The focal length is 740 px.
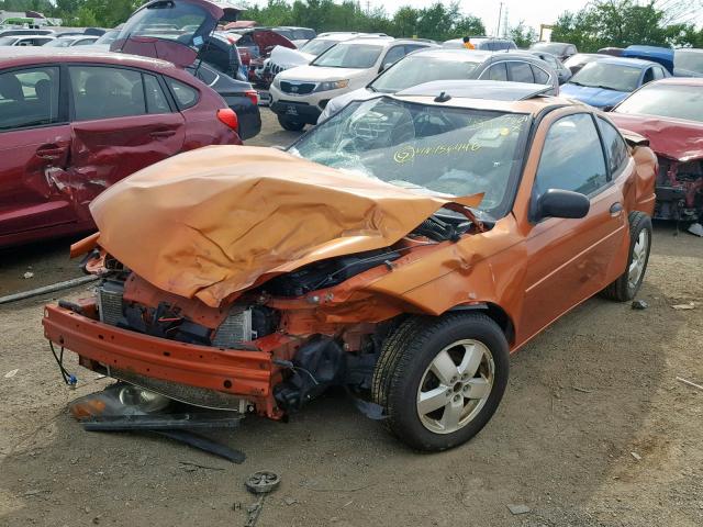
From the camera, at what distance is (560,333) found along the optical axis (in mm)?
5098

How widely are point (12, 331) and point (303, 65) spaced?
11.4 metres

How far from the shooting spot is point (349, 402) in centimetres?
396

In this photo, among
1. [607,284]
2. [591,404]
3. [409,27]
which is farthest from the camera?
[409,27]

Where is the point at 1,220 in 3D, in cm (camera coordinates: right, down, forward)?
(-259, -32, 549)

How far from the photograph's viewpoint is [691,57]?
18.3 metres

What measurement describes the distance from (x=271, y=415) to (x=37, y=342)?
7.21 ft

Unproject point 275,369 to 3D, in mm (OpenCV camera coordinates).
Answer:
(-321, 445, 3115)

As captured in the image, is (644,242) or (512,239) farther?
(644,242)

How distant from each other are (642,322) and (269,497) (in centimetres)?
332

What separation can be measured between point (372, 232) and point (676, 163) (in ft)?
17.9

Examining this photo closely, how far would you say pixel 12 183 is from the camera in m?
5.51

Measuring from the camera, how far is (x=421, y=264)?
330 centimetres

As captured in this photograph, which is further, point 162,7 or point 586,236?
point 162,7

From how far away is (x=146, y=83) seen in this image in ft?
21.5

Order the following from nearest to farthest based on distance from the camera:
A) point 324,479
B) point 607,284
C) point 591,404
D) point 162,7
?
point 324,479 → point 591,404 → point 607,284 → point 162,7

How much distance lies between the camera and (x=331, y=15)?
45062 mm

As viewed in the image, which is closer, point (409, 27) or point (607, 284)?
point (607, 284)

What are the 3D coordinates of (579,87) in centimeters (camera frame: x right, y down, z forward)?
(422, -326, 1373)

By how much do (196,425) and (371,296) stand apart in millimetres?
1040

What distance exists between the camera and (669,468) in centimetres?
354

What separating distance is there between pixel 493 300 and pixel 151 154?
12.6 ft

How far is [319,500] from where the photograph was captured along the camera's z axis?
10.4 ft
